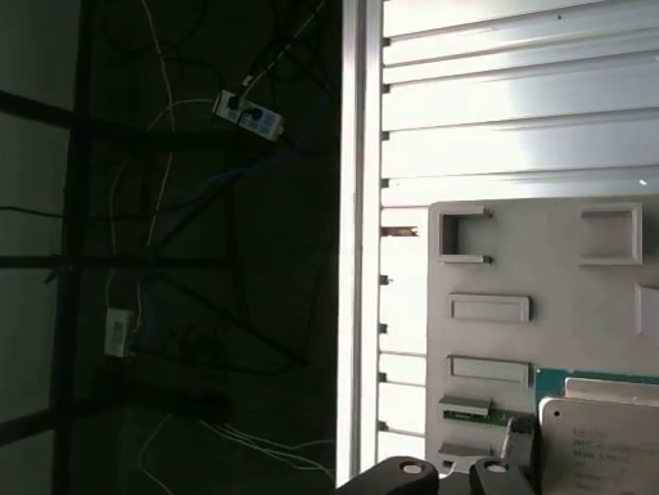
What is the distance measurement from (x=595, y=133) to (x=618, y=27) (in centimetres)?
7.0

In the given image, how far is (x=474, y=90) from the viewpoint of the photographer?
361 millimetres

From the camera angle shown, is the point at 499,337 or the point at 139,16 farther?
the point at 139,16

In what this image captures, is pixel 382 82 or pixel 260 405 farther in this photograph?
pixel 260 405

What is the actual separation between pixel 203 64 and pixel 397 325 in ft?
3.848

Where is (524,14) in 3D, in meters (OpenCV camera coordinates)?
(0.135, -0.161, 0.352)

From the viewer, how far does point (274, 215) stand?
4.126 ft

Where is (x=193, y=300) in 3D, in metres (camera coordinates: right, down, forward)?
(-0.357, 0.138, 1.329)

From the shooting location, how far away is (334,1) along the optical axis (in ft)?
4.011

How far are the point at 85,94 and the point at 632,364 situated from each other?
1.547 metres

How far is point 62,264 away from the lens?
1462 mm

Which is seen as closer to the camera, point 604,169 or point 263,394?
point 604,169

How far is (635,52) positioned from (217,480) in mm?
1294

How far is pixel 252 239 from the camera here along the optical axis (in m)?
1.276

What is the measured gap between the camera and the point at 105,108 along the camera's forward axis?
56.57 inches

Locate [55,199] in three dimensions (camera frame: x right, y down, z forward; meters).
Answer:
(-0.823, -0.143, 1.507)

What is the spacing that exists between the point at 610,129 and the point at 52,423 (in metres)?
1.642

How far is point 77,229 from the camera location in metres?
1.450

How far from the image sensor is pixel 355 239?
38.0 cm

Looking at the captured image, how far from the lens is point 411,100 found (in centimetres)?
37.5

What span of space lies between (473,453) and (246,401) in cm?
101.3
